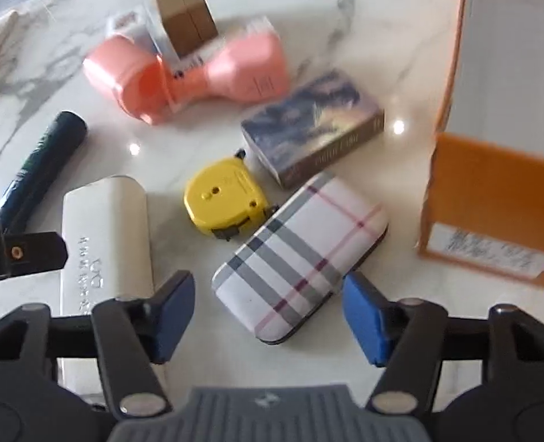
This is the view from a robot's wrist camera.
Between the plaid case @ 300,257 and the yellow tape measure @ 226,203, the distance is 6 cm.
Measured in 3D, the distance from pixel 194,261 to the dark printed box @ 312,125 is 12 cm.
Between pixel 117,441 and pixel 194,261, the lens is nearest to pixel 117,441.
